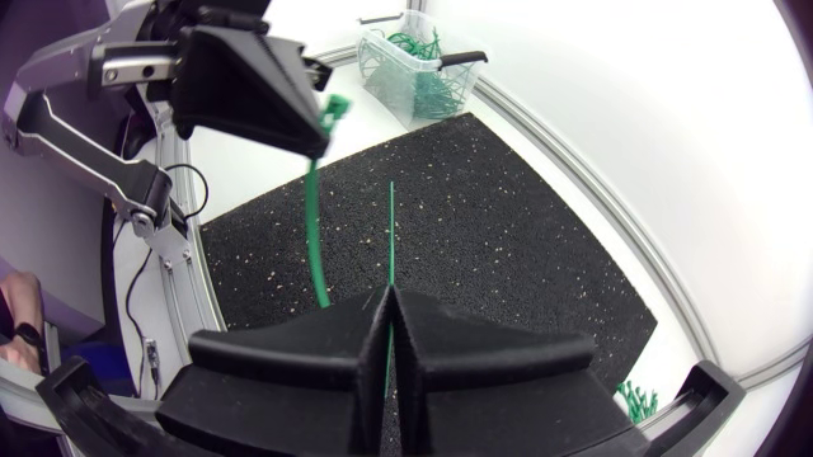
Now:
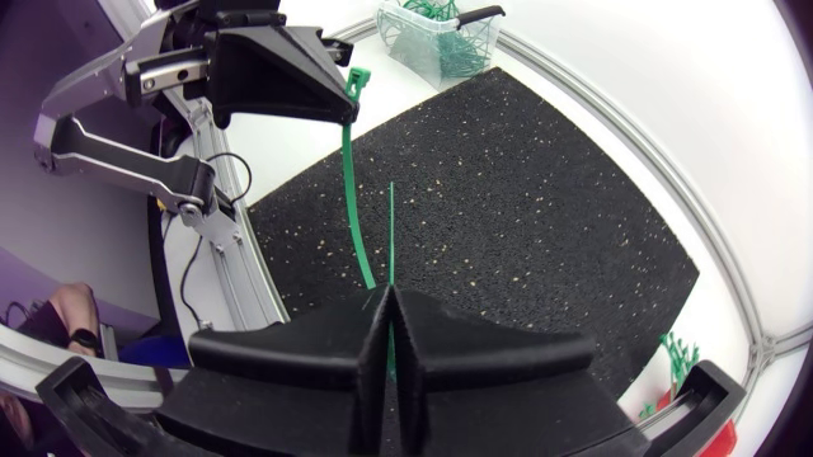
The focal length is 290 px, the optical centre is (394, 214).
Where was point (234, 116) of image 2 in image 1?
[197, 128]
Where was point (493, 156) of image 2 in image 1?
[455, 203]
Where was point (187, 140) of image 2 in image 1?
[150, 143]
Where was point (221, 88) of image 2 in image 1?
[186, 94]
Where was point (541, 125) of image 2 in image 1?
[507, 175]
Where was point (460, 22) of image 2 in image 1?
[442, 63]
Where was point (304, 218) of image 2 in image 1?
[256, 246]
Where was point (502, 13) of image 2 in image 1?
[484, 59]
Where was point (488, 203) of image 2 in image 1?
[446, 250]
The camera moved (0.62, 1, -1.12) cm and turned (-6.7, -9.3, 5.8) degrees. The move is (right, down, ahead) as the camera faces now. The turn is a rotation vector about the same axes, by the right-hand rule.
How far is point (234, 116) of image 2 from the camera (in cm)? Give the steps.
Match in image 1: (197, 128)
Lens distortion: too large to triangulate
Depth ≈ 62.2 cm
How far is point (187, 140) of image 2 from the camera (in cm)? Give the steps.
Match in image 1: (150, 143)
Lens distortion: too large to triangulate
Depth ≈ 61.7 cm
